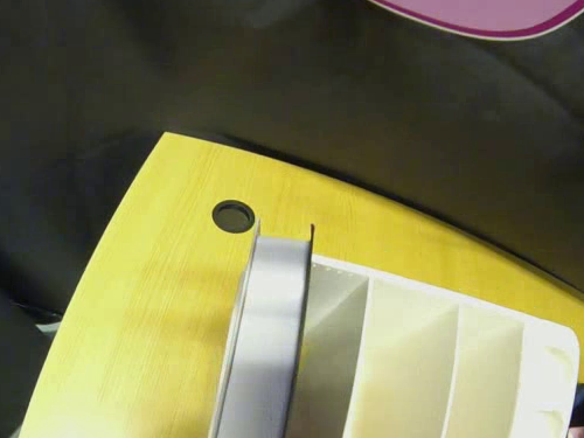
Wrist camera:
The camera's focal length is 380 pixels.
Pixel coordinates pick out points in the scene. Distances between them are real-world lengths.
Going straight from the point at [334, 200] to the point at [484, 108] covers 271 mm.
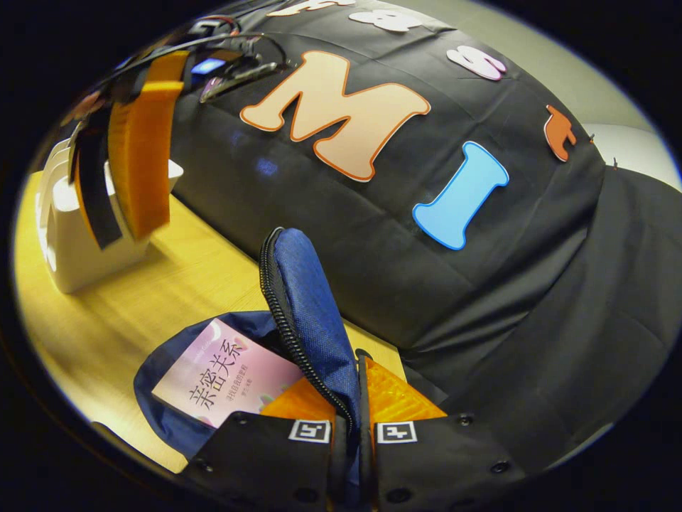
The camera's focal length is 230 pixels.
Going straight from the point at [190, 161] to the point at [501, 170] covers 867 mm.
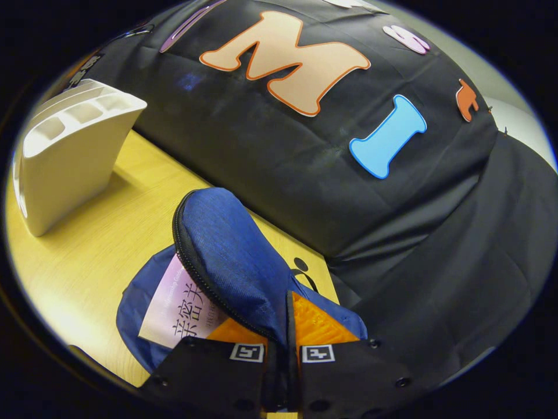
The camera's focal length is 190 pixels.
Going straight from the point at [357, 193] to the point at [271, 144] covers 298 mm.
